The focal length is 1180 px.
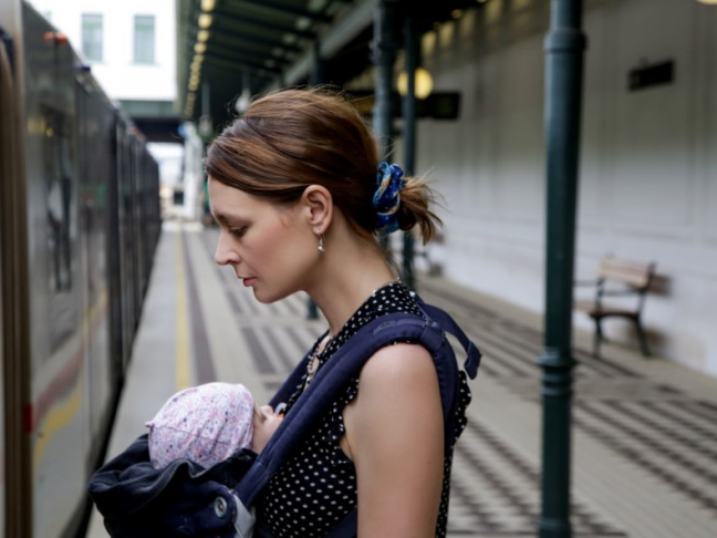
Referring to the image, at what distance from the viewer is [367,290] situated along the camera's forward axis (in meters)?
1.84

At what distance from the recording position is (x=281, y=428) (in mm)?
1745

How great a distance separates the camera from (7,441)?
3.82 m

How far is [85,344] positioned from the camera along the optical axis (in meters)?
5.88

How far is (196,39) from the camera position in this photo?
977 inches

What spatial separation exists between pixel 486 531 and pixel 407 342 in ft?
14.5

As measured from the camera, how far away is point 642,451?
7.69 m

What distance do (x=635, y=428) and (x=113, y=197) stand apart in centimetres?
411

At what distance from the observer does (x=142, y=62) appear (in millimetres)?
69583

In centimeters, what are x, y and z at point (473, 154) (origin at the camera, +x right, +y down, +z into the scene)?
(183, -183, 1897)

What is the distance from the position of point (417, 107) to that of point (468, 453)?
7.85m

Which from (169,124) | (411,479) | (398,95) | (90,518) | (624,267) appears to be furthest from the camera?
(169,124)

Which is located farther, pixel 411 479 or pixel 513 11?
pixel 513 11

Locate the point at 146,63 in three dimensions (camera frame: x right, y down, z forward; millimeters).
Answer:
(-12483, -12091, 69585)

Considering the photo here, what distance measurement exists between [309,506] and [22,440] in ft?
8.11

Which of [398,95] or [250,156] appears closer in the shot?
[250,156]

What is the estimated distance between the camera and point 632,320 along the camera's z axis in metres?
11.7

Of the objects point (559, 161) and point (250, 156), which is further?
point (559, 161)

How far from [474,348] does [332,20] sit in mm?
13524

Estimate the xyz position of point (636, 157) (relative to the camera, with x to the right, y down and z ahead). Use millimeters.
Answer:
(2830, -1131, 12056)

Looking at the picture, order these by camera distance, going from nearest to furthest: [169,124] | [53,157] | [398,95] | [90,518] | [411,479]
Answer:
1. [411,479]
2. [53,157]
3. [90,518]
4. [398,95]
5. [169,124]

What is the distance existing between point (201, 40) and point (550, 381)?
63.0 feet

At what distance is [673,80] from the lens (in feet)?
36.6
